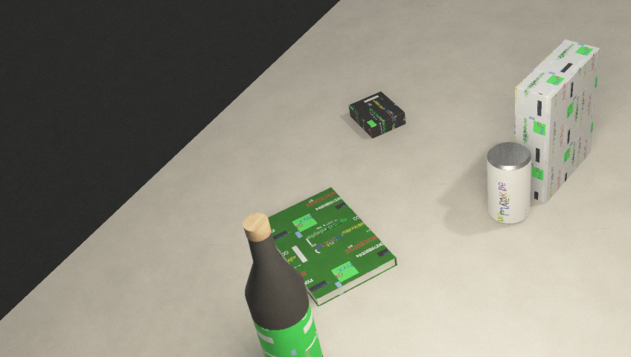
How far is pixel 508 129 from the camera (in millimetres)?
1425

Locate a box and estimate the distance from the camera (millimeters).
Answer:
(377,114), 1473 millimeters

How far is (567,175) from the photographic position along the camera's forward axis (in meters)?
1.294

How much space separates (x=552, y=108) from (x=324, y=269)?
0.421 meters

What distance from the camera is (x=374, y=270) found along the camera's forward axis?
1.198 m

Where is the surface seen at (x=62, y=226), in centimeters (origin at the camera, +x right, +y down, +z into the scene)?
(-88.6, 16.8, 271.6)

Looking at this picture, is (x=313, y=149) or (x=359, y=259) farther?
(x=313, y=149)

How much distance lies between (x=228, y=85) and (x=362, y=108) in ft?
5.965

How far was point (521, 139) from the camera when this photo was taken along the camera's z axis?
121.8cm

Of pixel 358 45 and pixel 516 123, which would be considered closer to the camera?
pixel 516 123

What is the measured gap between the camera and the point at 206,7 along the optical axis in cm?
380.9

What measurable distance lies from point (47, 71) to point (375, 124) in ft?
8.343

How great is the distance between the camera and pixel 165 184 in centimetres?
146.2

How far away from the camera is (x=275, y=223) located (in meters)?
1.305

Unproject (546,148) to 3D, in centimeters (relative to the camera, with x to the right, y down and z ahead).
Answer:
(35.5, -4.6, 119.4)

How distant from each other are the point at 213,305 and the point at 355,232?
25.4 centimetres

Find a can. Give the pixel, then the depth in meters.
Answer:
[509, 182], 1.182 meters

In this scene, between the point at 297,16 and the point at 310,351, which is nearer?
the point at 310,351

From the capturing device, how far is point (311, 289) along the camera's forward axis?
3.874 ft
